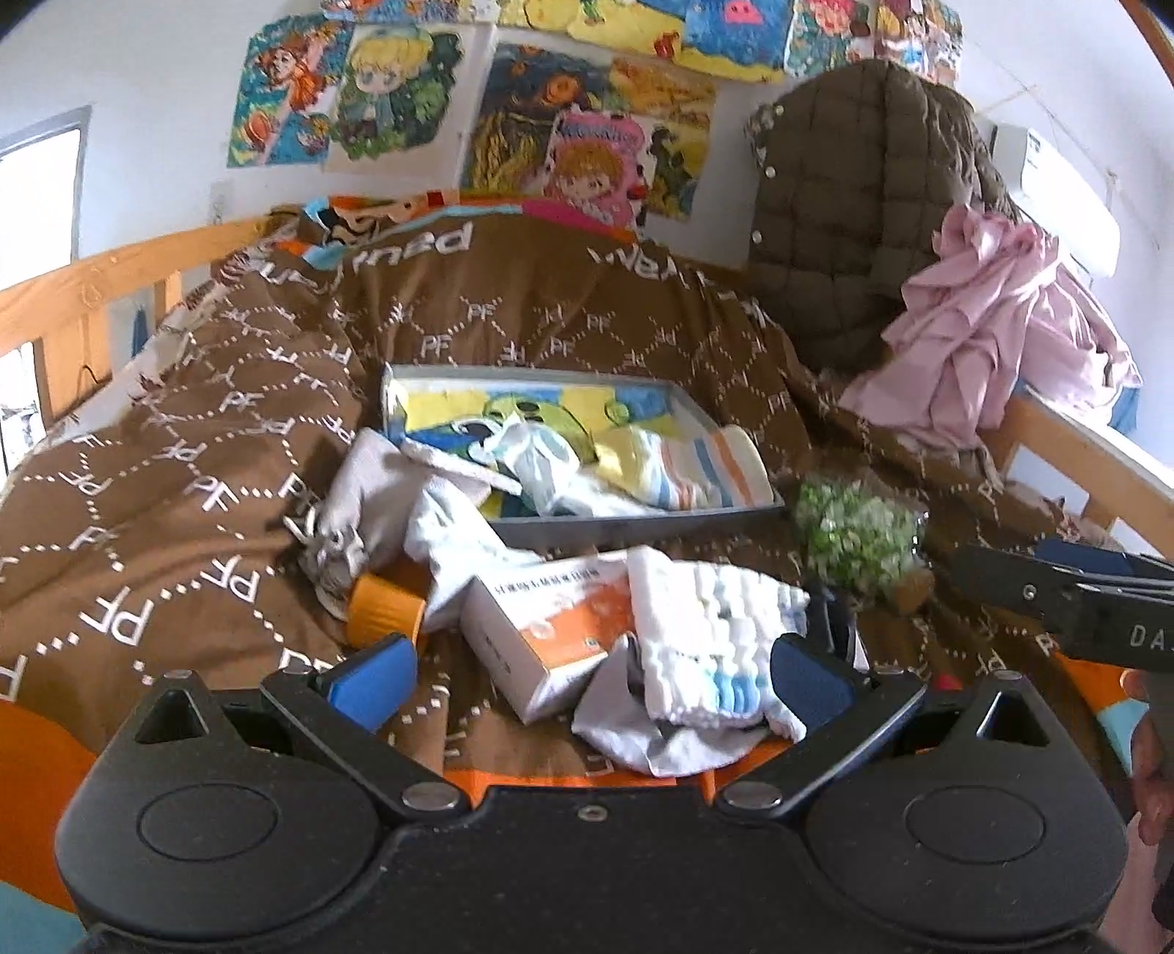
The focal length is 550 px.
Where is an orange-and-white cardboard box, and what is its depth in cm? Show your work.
Position in the image: (544, 624)
Endpoints: (475, 652), (634, 628)
Apparent size = √((634 − 475)² + (652 − 628)²) = 161 px
True size ≈ 9.0 cm
Depth = focal length × true size / apparent size = 550 × 9.0 / 161 = 30.7 cm
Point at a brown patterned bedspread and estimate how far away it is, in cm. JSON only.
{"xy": [144, 541], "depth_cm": 20.2}
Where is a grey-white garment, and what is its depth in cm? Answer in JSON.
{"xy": [613, 720], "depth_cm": 28.0}
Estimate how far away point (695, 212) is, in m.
1.131
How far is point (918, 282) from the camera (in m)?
0.674
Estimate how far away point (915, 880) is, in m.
0.039
